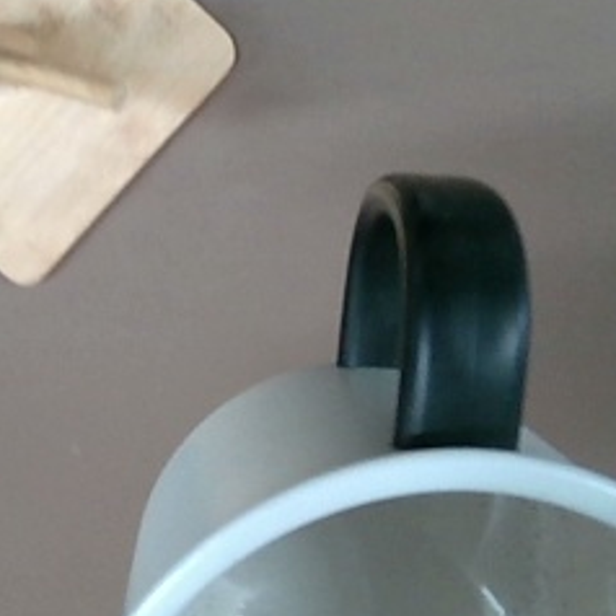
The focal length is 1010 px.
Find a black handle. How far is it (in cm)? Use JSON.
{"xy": [436, 306], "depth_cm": 11.9}
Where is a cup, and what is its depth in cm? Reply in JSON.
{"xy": [402, 594], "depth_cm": 19.8}
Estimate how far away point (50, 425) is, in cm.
52.9
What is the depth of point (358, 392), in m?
0.153
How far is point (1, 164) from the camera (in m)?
0.492
